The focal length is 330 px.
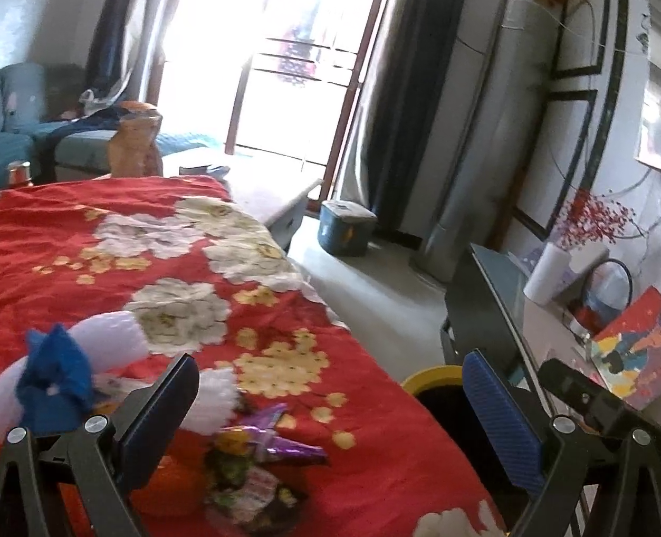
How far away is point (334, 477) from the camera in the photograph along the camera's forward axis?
19.3 cm

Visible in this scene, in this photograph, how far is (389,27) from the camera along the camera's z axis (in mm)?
1483

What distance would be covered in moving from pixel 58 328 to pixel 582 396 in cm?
29.7

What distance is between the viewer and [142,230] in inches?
16.22

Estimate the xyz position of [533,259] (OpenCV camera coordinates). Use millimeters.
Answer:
(845, -39, 1169)

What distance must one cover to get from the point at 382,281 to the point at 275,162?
1.29m

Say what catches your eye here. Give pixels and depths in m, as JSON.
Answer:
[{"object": "red cloth", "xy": [63, 260], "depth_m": 0.294}, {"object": "wrappers", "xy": [253, 482], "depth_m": 0.167}]

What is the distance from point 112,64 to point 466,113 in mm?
2523

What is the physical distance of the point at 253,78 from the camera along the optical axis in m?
2.09

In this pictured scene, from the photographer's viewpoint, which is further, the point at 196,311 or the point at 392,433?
the point at 196,311

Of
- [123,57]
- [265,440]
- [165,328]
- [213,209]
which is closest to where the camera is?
[265,440]

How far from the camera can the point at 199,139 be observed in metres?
1.80

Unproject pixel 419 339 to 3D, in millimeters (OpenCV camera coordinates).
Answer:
(383, 306, 1349)

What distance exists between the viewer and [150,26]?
5.639 feet

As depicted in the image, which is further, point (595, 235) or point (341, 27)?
point (341, 27)

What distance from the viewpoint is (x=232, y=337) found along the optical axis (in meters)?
0.29

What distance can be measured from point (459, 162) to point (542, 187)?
495 mm

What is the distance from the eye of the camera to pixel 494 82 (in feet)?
4.52
